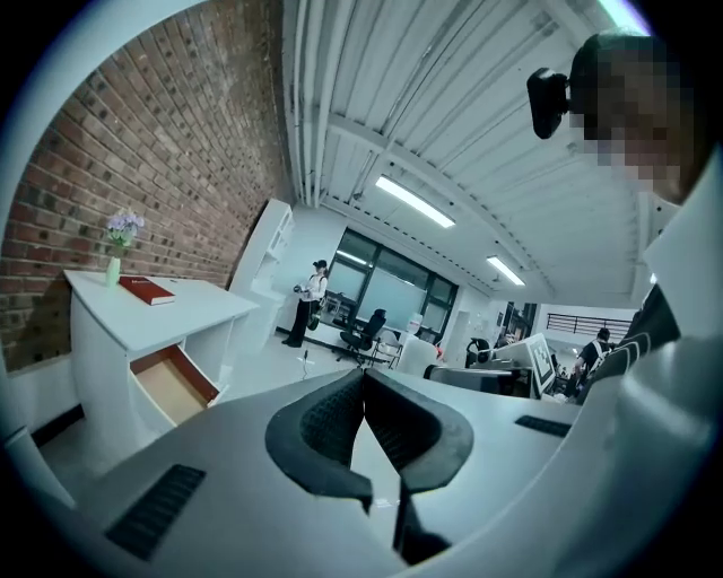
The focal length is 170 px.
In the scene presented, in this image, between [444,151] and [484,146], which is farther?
[444,151]

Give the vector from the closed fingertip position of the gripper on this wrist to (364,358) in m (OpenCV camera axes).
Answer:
(0.057, 1.443, 3.207)

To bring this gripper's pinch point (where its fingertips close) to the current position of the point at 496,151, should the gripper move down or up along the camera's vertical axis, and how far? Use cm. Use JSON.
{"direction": "up", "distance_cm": 147.4}

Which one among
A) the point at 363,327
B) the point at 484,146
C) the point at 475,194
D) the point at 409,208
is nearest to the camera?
the point at 484,146

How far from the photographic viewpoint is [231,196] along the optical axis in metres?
1.255

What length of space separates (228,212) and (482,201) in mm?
3135

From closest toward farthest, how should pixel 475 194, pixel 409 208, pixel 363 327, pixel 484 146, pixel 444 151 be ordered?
pixel 484 146 < pixel 444 151 < pixel 475 194 < pixel 409 208 < pixel 363 327

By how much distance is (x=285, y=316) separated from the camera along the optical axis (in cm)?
323.1

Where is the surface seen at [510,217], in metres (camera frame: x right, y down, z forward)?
(2.220, -1.021, 1.955)

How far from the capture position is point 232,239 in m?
1.609

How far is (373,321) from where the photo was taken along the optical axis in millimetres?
3384

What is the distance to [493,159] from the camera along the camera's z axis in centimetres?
133.7

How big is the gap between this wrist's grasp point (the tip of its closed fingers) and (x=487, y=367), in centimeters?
20.2

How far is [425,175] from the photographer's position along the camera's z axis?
70.84 inches

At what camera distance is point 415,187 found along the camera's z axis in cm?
234.9

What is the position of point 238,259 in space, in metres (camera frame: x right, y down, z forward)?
(-1.608, -0.349, 1.947)

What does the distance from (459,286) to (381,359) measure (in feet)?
10.258

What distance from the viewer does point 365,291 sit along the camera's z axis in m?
4.025

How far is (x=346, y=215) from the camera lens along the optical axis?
357.3cm

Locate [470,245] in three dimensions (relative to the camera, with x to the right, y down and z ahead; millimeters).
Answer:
(2306, -846, 3180)

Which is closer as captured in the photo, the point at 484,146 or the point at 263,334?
the point at 484,146

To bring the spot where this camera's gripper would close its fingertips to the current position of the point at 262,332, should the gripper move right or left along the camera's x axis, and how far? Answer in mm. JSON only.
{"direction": "left", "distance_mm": 1258}

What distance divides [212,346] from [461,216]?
3.563 metres

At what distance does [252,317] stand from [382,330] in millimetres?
2571

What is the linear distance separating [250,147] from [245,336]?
6.907ft

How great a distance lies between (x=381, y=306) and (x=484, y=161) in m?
3.441
